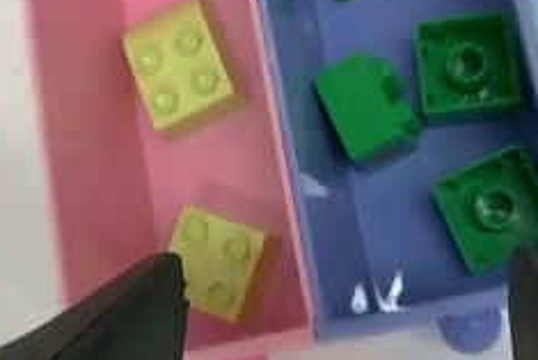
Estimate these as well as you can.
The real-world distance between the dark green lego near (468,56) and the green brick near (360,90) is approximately 3.8 centimeters.
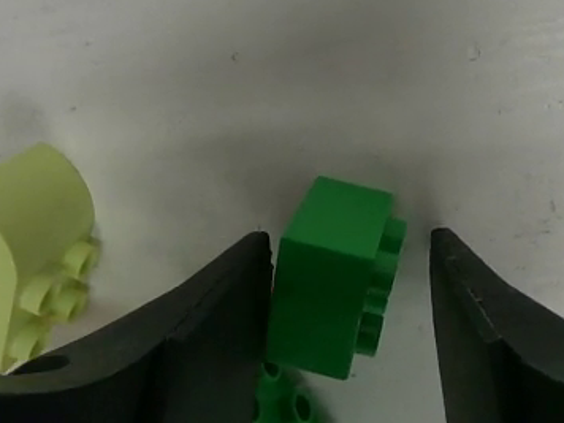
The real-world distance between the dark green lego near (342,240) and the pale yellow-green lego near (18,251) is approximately 7.4 centimeters.
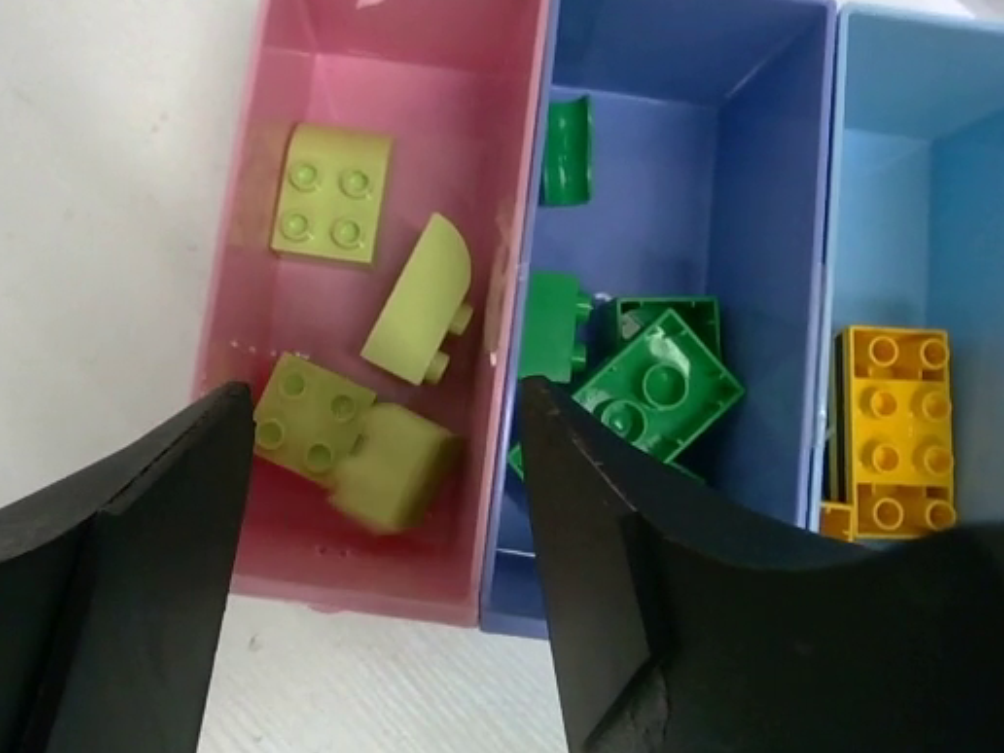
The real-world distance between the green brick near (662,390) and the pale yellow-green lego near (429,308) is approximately 6.9 centimeters.
